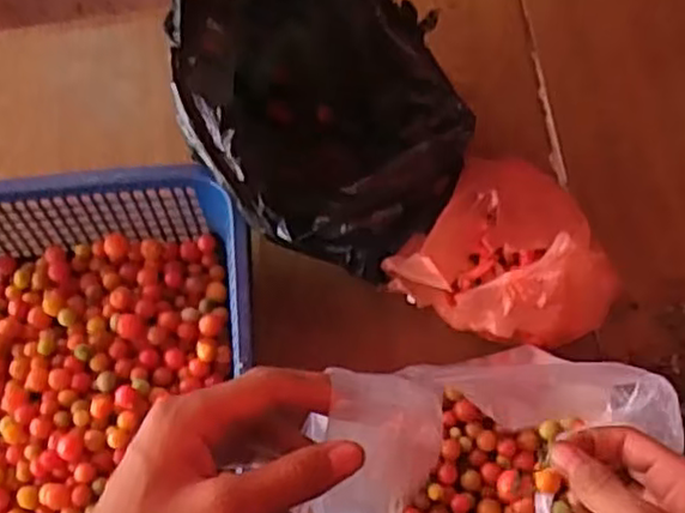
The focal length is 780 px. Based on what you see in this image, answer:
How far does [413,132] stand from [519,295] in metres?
0.184

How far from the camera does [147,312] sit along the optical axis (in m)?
0.641

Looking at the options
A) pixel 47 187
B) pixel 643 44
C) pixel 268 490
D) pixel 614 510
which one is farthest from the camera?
pixel 643 44

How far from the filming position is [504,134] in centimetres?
72.9

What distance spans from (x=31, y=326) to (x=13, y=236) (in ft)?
0.259

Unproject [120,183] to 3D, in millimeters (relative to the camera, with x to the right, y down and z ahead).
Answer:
(-178, -58, 628)

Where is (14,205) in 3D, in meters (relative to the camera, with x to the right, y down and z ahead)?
(-0.270, -0.042, 0.645)

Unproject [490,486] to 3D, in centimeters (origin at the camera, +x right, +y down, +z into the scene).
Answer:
(11.2, 17.3, 58.5)

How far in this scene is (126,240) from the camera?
26.45 inches

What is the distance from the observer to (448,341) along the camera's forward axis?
67.0 cm

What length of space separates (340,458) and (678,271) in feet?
1.523

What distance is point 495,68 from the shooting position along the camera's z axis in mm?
752

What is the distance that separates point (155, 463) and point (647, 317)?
0.489 metres

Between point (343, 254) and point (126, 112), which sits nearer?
point (343, 254)

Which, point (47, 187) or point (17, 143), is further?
point (17, 143)

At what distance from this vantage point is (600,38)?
74.5 centimetres

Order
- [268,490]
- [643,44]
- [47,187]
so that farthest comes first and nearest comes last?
[643,44] > [47,187] > [268,490]

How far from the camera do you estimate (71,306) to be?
0.654 m

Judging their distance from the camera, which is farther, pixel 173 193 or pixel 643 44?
pixel 643 44

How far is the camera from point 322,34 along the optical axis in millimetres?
697

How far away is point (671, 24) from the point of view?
746 millimetres

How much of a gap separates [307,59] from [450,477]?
15.10 inches

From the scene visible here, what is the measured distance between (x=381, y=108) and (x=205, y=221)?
186 millimetres
